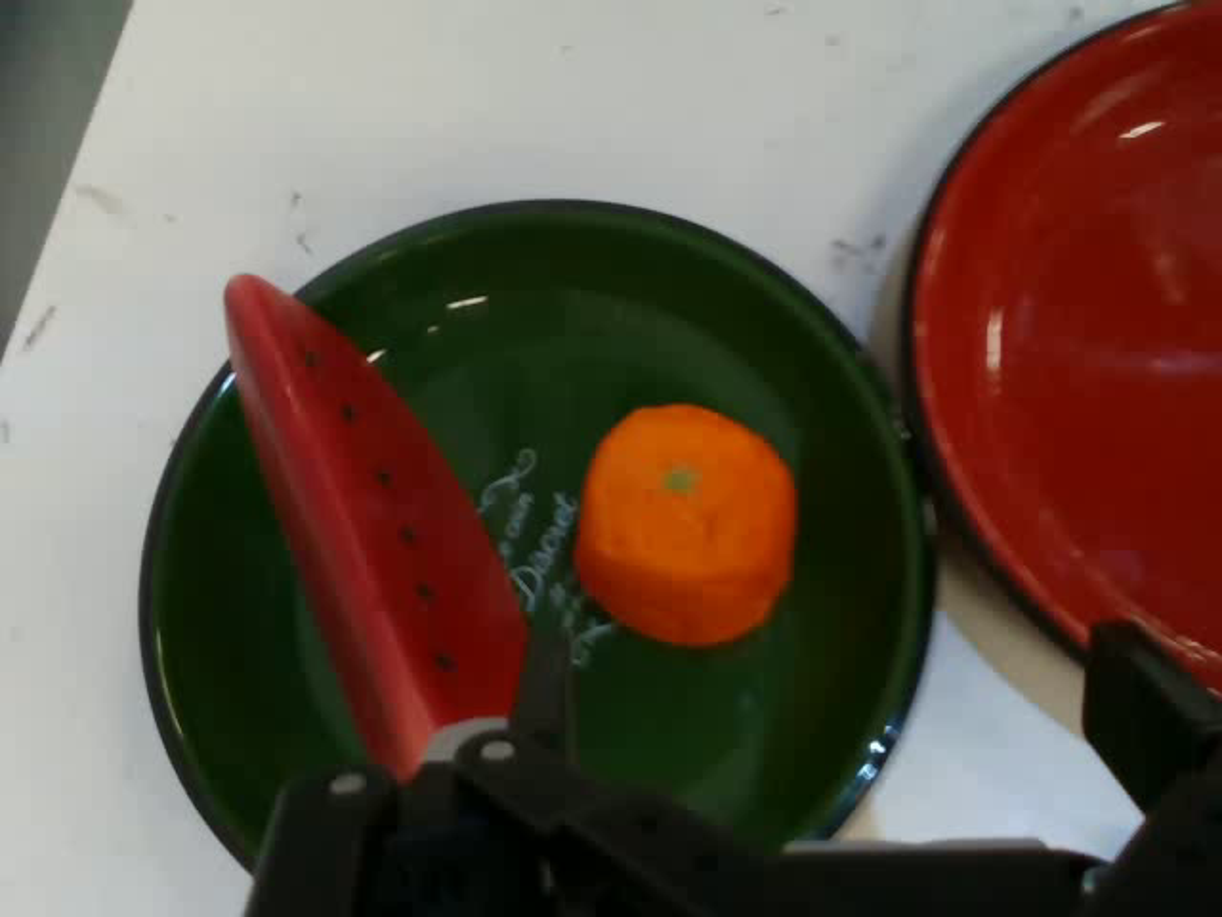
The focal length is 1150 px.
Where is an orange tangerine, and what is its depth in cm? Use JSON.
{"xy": [686, 522], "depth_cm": 29.2}
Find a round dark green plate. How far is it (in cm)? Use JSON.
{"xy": [802, 648], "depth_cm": 32.3}
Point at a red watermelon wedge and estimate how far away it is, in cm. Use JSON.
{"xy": [373, 526], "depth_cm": 26.9}
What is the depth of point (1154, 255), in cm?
34.4
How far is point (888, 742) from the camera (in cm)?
29.0
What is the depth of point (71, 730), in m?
0.35
